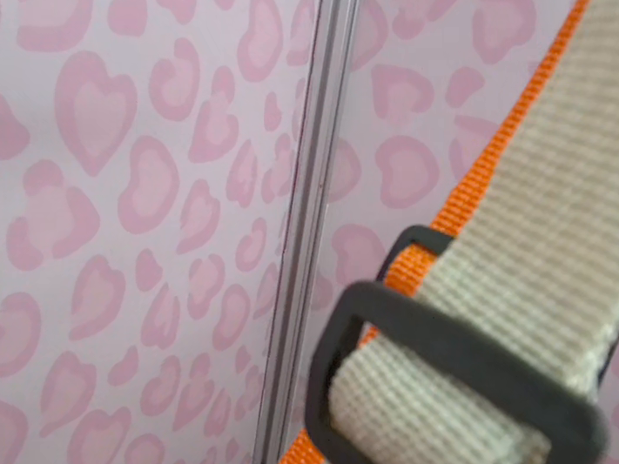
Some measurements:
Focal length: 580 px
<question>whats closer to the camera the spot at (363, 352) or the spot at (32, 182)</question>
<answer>spot at (363, 352)</answer>
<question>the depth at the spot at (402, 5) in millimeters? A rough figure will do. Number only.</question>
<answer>620</answer>
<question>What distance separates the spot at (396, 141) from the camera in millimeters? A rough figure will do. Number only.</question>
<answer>644</answer>
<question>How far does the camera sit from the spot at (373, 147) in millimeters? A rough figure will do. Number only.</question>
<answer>655</answer>
